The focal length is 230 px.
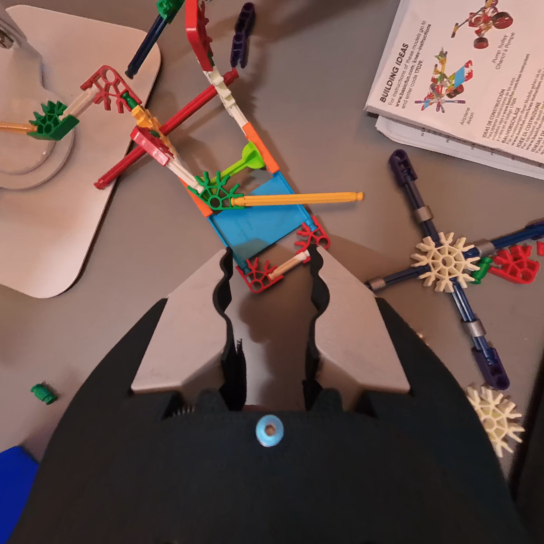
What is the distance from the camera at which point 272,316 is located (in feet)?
0.52

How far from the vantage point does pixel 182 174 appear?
143mm

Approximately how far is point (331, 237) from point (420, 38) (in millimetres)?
135

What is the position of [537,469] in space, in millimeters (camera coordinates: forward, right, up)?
(124, 144, -107)

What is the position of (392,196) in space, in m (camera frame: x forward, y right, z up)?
(0.157, 0.083, 0.052)

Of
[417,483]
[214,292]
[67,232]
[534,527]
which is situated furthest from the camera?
[67,232]

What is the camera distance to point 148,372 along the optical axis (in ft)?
0.21

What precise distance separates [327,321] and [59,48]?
0.30m

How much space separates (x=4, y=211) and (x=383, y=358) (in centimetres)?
28.1

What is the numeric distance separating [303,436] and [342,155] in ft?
0.56

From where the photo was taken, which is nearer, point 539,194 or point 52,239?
point 539,194

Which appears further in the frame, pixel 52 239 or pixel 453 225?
pixel 52 239

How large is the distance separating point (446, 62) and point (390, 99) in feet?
0.13

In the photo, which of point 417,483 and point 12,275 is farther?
point 12,275

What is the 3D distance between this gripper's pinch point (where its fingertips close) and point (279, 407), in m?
0.11

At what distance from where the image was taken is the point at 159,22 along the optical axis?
0.15 metres

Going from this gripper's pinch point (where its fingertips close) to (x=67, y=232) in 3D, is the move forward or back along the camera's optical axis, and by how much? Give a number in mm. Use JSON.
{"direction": "forward", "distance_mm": 24}

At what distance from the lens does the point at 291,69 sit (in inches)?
6.81

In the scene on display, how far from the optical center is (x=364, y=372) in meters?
0.07

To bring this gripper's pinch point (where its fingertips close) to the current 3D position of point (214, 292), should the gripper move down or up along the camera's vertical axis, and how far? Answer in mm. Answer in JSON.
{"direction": "down", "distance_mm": 24}

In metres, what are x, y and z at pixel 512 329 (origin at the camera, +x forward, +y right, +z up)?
(0.142, 0.150, -0.036)

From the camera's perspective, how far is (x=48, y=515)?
0.04 m

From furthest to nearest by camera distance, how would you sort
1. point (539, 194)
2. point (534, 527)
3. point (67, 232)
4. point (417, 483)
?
point (67, 232) > point (539, 194) > point (534, 527) > point (417, 483)

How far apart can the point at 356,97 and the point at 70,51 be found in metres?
0.24

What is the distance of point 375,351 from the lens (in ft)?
0.23

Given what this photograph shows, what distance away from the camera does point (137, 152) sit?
6.47 inches

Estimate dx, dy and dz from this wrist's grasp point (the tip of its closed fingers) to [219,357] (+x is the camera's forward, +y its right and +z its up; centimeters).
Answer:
(-8.3, -1.6, -4.1)
